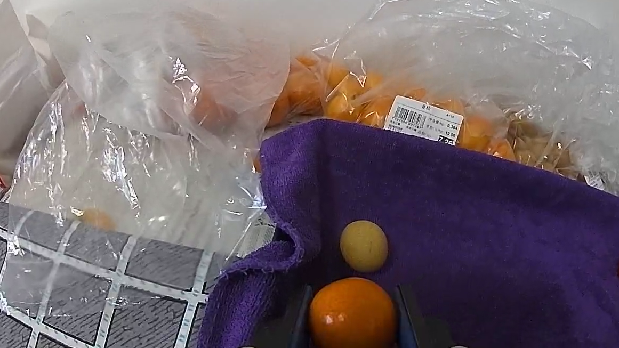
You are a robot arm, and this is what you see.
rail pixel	Rail not found
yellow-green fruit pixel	(363, 245)
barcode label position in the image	(423, 120)
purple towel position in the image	(490, 212)
